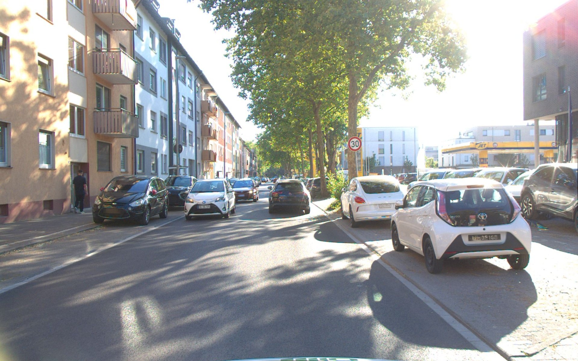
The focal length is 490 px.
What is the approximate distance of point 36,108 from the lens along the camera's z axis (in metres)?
18.2

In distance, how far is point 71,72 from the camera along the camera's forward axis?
2159cm

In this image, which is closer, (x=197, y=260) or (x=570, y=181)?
(x=197, y=260)

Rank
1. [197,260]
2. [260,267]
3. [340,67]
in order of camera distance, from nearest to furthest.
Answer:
1. [260,267]
2. [197,260]
3. [340,67]

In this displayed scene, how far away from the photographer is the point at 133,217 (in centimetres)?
1645

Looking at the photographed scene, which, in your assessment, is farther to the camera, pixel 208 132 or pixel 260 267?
pixel 208 132

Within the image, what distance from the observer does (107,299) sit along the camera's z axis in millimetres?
6799

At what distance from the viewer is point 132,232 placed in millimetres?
15570

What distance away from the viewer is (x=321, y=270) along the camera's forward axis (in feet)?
27.9

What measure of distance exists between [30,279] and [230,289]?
12.3 ft

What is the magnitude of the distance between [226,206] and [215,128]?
5150 cm

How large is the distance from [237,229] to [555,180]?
29.8ft

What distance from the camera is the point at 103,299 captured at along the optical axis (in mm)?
6783

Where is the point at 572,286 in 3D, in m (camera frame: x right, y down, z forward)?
(3.89, 1.45, 6.77)

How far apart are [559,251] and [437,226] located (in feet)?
11.4

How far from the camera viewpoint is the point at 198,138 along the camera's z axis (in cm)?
5389

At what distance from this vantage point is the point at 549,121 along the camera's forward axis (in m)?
40.2

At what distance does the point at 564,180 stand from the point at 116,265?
10.9 metres

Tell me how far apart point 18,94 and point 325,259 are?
43.3 ft

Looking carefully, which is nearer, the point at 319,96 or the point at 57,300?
the point at 57,300

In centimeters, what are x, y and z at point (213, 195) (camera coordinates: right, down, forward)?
(-314, 69, 1916)

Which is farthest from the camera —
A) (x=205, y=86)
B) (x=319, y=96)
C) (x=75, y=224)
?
(x=205, y=86)

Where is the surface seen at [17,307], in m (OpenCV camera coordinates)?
(-3.75, 1.68, 6.60)
